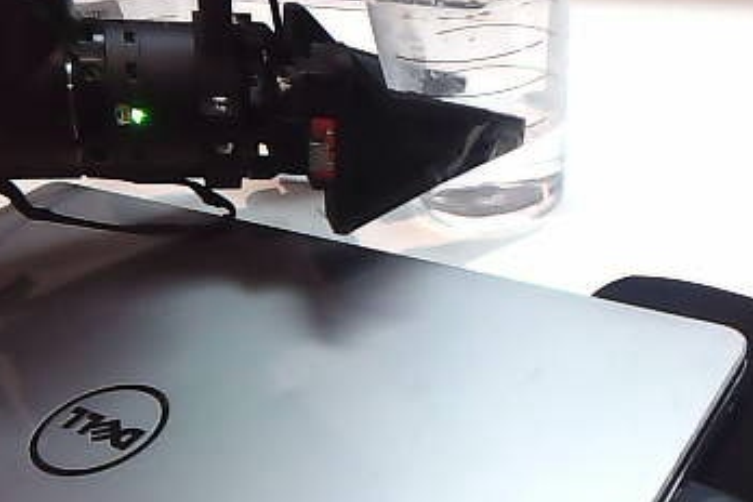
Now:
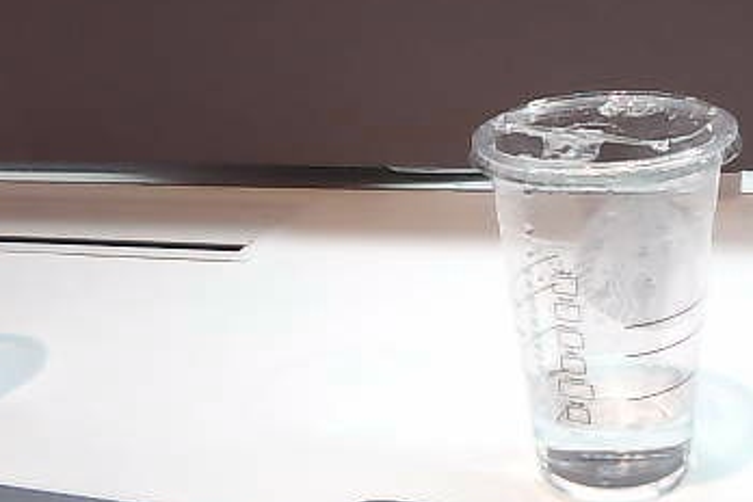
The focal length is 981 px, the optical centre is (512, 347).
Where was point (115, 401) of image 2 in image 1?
hidden
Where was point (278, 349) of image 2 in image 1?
hidden
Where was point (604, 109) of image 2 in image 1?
out of view
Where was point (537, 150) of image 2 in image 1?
out of view
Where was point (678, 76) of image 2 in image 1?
out of view
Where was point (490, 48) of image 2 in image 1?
out of view
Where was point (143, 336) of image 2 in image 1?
hidden
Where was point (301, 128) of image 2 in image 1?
out of view
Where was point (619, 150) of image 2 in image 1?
out of view
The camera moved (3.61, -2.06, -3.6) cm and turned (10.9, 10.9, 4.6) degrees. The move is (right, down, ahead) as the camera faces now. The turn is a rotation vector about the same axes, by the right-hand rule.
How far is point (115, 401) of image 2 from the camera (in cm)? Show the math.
Same point in image 1: hidden, so can't triangulate
Depth by eye ≈ 50.4 cm
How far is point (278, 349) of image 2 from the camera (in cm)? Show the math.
Same point in image 1: hidden, so can't triangulate
Depth by eye ≈ 54.7 cm
